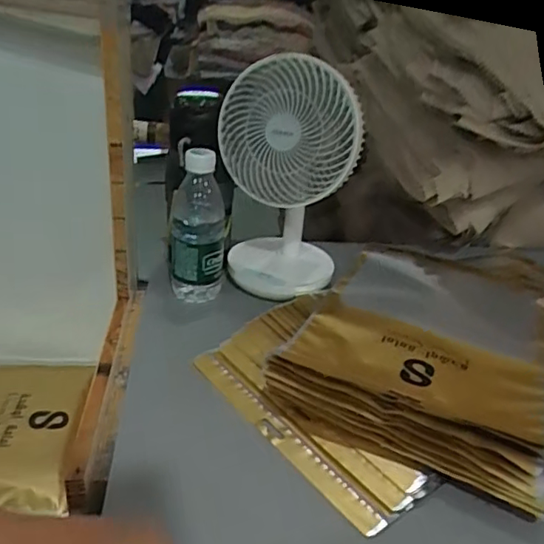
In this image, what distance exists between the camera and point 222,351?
1.906ft

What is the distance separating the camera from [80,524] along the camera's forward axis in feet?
1.007

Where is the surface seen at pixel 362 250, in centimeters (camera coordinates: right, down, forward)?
(12.8, -3.1, 80.5)

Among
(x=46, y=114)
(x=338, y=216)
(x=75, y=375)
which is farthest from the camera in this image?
(x=338, y=216)

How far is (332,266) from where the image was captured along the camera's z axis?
728mm

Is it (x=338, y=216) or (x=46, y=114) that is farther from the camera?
(x=338, y=216)

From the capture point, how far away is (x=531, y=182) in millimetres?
739

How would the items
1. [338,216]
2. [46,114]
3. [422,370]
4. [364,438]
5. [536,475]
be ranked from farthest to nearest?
[338,216] → [46,114] → [422,370] → [364,438] → [536,475]

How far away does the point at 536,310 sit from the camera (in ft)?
2.275

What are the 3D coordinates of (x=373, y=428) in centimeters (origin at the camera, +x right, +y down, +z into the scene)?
(8.6, 13.2, 48.1)

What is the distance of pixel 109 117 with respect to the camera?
0.644 m

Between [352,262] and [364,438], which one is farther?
[352,262]

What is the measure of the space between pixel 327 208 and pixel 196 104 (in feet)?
2.108

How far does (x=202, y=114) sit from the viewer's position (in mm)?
643

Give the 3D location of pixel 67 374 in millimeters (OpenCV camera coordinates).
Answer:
(-259, 130, 721)

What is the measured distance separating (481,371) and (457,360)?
0.99 inches

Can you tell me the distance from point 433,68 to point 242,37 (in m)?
2.018

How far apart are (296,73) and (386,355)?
0.313 m

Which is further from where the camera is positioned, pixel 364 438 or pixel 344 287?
pixel 344 287

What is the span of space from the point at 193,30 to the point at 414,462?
251.7cm

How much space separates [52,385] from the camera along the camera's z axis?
0.698 meters

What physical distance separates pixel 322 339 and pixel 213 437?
17.1 centimetres

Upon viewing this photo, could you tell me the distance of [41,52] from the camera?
1.830ft
